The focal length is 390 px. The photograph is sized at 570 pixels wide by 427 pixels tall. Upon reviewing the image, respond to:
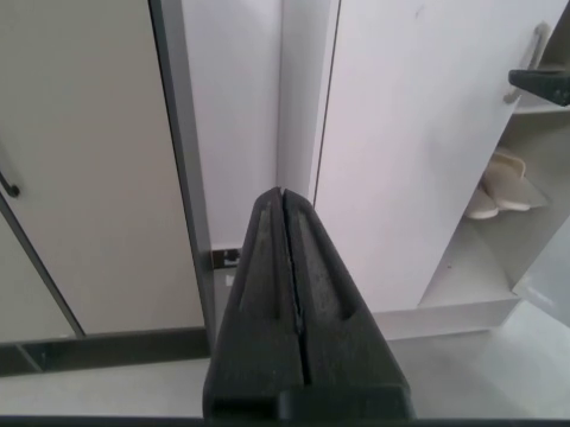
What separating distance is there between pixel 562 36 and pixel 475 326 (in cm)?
60.8

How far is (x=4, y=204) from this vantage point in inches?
19.10

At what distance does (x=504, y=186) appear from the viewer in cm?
76.7

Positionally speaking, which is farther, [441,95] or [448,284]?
[448,284]

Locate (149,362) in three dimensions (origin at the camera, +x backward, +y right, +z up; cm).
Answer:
(-82.4, -30.0, -32.9)

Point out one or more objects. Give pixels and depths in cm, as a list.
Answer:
- floor [467, 380]: 87.2 cm

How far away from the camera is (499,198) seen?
29.19 inches

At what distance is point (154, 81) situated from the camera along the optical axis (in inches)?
16.32

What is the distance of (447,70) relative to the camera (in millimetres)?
460

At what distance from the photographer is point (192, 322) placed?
2.425 feet

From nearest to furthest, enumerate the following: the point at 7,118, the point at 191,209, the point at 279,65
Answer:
the point at 7,118 → the point at 191,209 → the point at 279,65

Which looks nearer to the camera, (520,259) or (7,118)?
(7,118)

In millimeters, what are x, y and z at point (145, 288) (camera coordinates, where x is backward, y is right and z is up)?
(-651, -243, -131)

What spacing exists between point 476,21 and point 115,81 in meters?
0.389

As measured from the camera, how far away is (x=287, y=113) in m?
0.660

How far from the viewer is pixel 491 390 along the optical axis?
2.823 ft

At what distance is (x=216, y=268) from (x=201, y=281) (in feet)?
1.234

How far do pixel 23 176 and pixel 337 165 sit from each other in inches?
16.04
